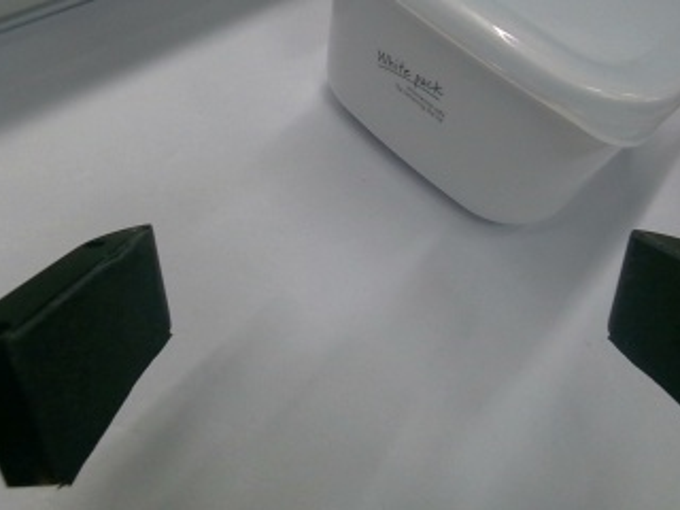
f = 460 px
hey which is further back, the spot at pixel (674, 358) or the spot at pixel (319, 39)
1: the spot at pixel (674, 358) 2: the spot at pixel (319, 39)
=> 2
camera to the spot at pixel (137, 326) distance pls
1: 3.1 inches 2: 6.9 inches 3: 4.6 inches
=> 1
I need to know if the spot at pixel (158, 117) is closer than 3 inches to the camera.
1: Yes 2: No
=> 2
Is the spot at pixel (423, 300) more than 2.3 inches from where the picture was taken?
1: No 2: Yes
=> 2
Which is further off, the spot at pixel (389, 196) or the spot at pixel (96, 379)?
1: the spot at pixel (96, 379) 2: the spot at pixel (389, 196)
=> 2
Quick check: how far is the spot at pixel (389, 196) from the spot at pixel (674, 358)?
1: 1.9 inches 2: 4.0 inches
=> 2
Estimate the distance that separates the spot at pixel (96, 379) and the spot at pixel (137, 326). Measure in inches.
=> 0.5 inches
